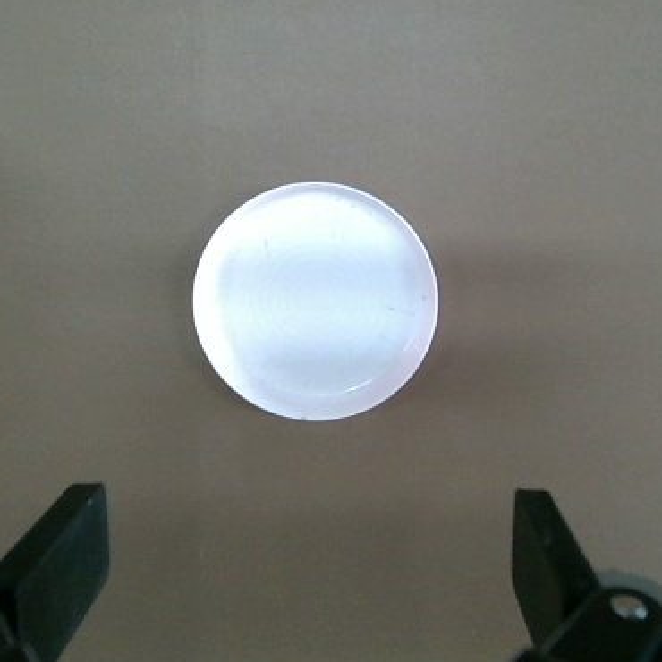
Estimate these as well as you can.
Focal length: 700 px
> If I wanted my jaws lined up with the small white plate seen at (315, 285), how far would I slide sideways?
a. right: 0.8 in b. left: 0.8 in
b
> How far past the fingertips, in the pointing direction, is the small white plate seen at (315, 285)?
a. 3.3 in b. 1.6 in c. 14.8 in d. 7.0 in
c
